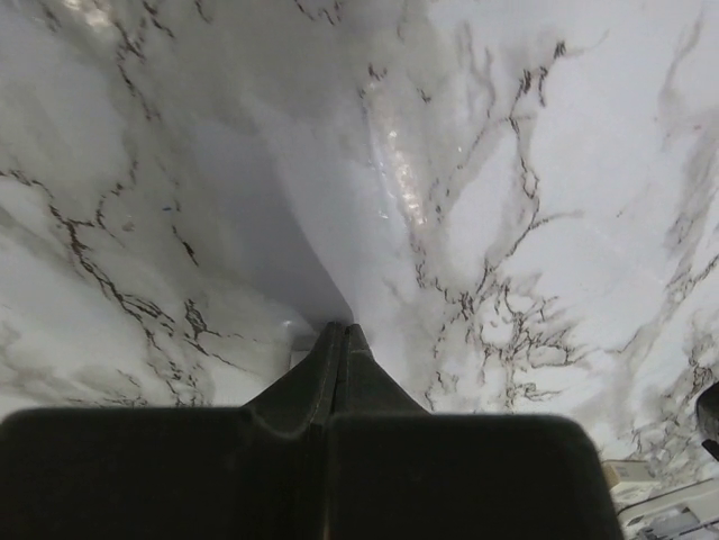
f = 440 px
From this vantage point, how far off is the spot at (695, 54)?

about 11.6 centimetres

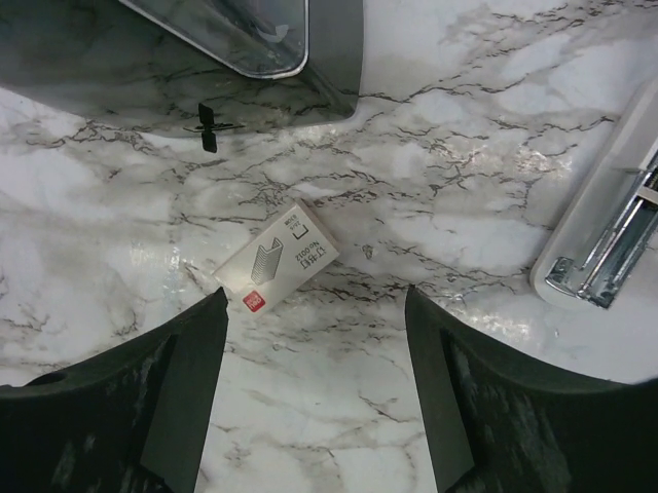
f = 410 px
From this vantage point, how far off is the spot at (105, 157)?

about 19.9 centimetres

